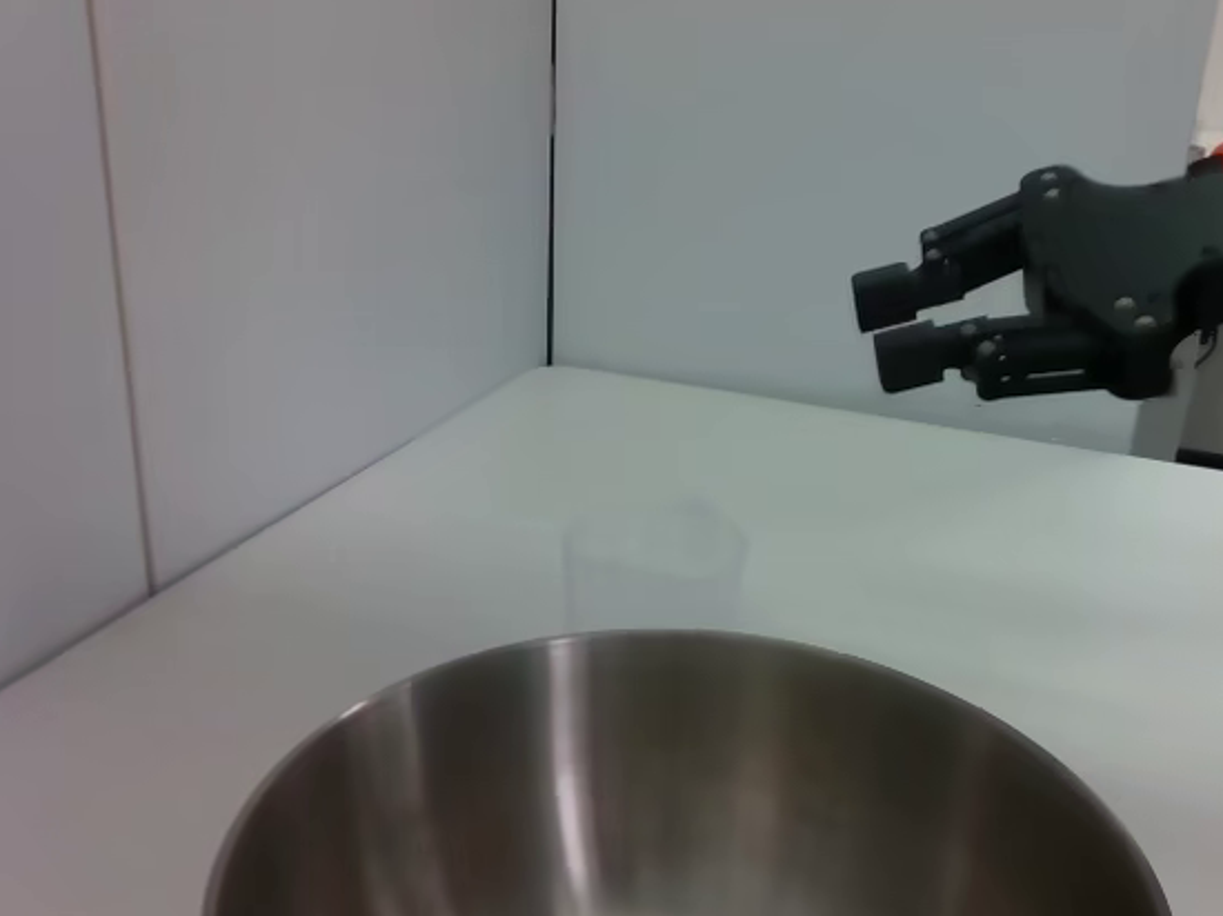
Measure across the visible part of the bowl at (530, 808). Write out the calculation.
Actual size ≈ 21.7 cm
Edges: (239, 820), (1112, 820)
Size in pixels = 1112 − 239 = 873 px
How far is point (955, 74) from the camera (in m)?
0.813
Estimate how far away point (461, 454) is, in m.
0.794
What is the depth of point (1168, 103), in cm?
78.1
